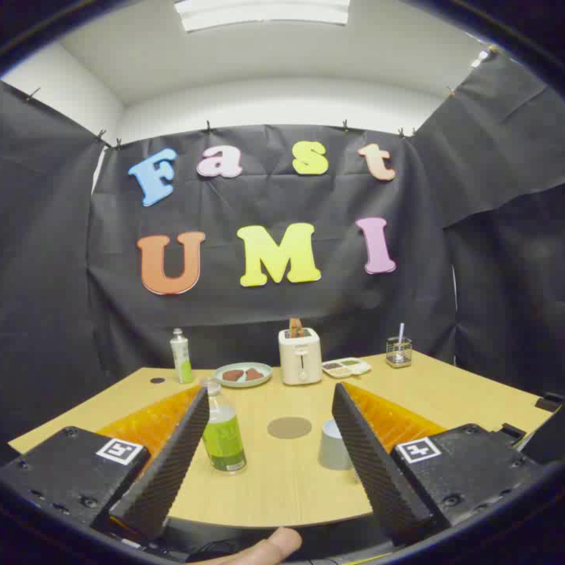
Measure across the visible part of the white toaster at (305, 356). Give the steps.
True size ≈ 12.1 cm
Edges: (280, 358), (320, 355)
Apparent size = √((320 - 280)² + (358 - 355)²) = 40 px
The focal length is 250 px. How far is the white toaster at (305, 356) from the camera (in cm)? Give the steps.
Distance from the camera = focal length × true size / apparent size = 250 × 12.1 / 40 = 75.6 cm
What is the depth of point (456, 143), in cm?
79.3
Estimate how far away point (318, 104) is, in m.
1.190
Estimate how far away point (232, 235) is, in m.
1.079
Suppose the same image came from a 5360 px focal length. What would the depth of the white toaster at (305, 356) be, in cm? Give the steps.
Distance from the camera = focal length × true size / apparent size = 5360 × 12.1 / 40 = 1621.4 cm
